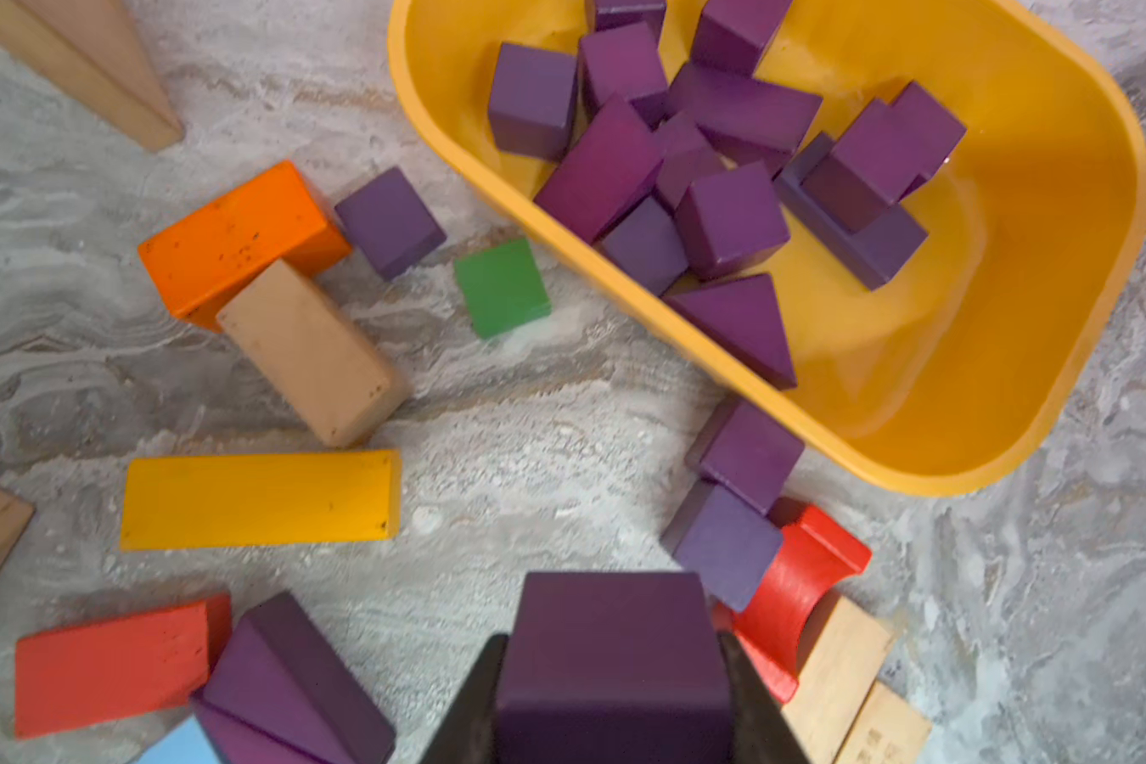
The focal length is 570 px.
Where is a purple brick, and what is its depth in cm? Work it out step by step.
Location: (747, 6)
Endpoints: (706, 4), (771, 41)
Span in pixels = √((771 - 706)² + (41 - 4)²) = 75 px
Actual span ≈ 2.9 cm
Depth = focal length · actual span / span in pixels = 570 · 2.9 / 75 = 22.0 cm
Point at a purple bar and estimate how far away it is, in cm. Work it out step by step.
Location: (599, 182)
Endpoints: (574, 147), (640, 200)
Span in pixels = √((640 - 574)² + (200 - 147)²) = 85 px
Actual span ≈ 3.2 cm
Depth = focal length · actual span / span in pixels = 570 · 3.2 / 85 = 21.5 cm
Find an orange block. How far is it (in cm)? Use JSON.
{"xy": [266, 221], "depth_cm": 20.4}
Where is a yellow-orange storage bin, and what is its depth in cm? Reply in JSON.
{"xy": [939, 367], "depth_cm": 23.3}
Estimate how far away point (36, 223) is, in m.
0.23
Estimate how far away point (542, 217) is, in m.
0.17
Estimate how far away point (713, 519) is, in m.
0.20
